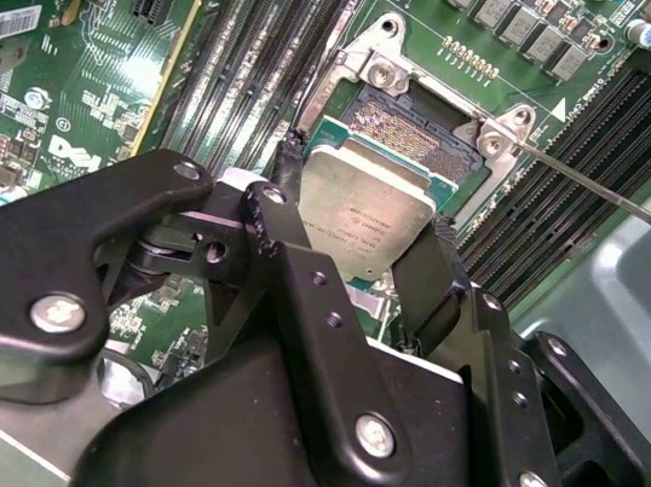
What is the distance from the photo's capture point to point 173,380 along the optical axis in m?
0.232

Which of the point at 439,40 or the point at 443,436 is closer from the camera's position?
the point at 443,436

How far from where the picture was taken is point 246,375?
0.069m

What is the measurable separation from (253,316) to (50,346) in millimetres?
40

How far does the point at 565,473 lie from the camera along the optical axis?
97 mm

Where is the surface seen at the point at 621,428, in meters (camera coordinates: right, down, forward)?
(0.059, 0.037, 0.096)

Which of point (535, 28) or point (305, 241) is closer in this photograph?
point (305, 241)

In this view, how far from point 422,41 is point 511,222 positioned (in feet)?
0.258

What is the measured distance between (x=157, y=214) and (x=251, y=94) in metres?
0.082

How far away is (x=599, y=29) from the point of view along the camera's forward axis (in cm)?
14.9

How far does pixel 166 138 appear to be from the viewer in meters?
0.169

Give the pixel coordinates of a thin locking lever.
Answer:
(608, 193)

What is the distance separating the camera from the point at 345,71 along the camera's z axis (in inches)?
6.15

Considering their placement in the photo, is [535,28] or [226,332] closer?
[226,332]

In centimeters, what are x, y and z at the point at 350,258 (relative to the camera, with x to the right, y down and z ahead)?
(0.8, 0.5, 15.8)

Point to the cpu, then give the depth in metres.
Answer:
[366, 218], 0.146 metres

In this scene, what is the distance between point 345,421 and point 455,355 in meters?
0.053

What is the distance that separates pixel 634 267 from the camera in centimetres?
18.0

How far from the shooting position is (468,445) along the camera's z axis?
80mm
